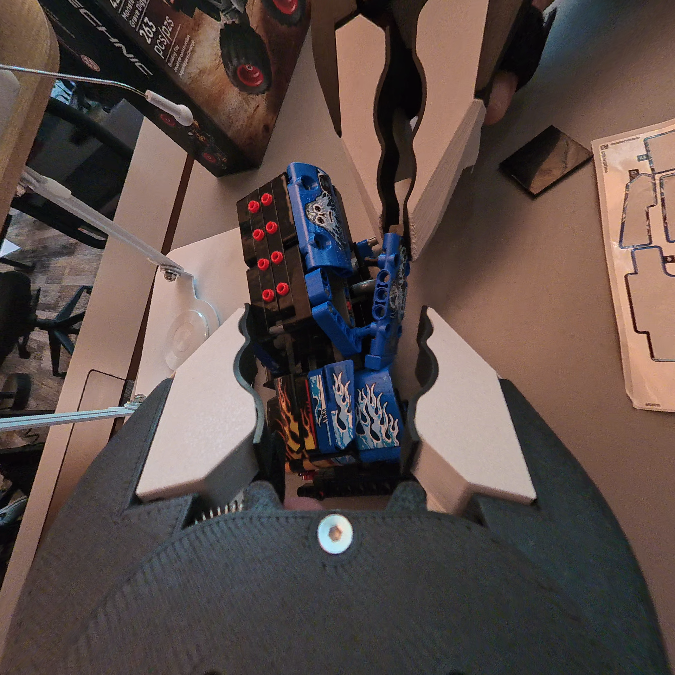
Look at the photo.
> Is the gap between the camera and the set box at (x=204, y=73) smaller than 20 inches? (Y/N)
Y
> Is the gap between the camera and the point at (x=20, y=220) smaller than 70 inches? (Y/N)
N
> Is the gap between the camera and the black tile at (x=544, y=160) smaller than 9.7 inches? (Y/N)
Y
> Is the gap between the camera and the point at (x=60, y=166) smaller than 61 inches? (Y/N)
Y
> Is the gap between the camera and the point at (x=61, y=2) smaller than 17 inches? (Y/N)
Y
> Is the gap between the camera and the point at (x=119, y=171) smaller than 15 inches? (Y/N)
N
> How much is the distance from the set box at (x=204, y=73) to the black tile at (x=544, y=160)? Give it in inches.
10.2 inches
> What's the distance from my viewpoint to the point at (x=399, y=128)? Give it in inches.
5.8 inches
